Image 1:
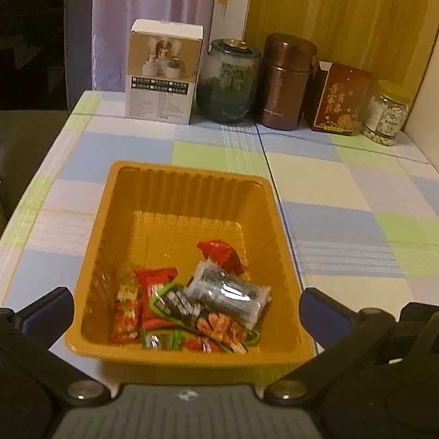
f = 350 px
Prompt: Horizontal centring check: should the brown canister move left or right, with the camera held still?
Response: Left

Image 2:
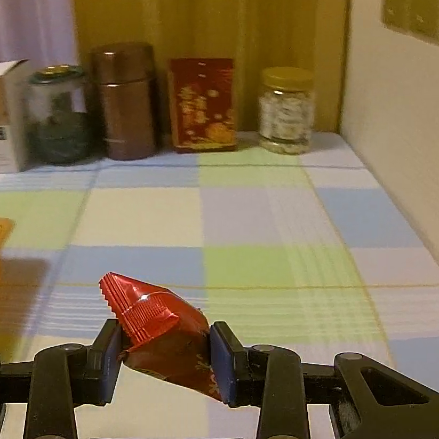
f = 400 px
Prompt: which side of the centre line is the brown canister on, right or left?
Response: Left

